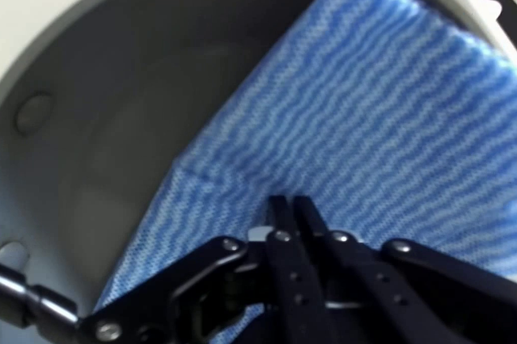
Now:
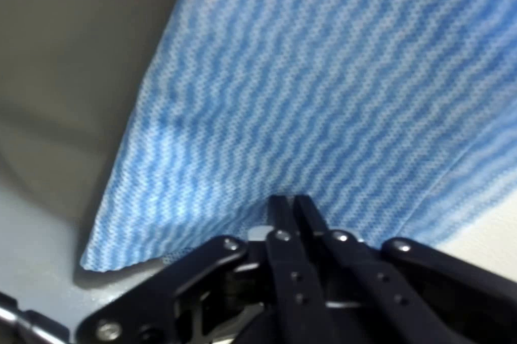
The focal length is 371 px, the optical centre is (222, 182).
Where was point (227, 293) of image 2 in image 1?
on the gripper
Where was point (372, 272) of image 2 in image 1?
on the gripper
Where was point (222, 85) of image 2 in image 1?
hidden
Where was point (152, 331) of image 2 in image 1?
on the gripper
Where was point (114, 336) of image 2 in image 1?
on the gripper
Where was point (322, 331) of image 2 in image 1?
on the gripper
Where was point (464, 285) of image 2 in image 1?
on the gripper
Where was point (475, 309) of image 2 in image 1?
on the gripper
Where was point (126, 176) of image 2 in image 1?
hidden
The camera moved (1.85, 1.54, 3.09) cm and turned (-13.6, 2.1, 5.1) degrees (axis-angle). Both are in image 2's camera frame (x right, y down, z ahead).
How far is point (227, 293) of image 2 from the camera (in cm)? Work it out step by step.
Same point in image 1: it moves with the camera, so can't triangulate
Depth: about 12.2 cm
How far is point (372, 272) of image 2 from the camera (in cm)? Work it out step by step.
Same point in image 1: it moves with the camera, so can't triangulate
Depth: about 9.9 cm
